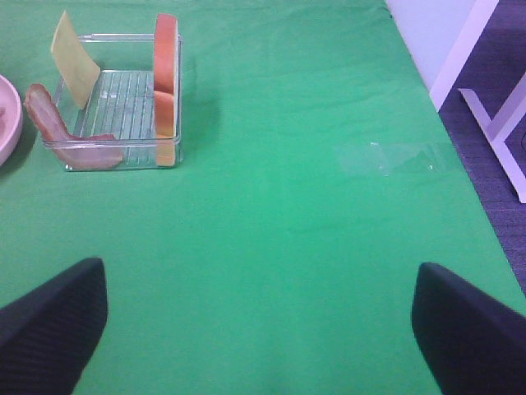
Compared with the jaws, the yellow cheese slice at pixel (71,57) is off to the left.
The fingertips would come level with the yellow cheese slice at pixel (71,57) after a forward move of 15.4 inches.
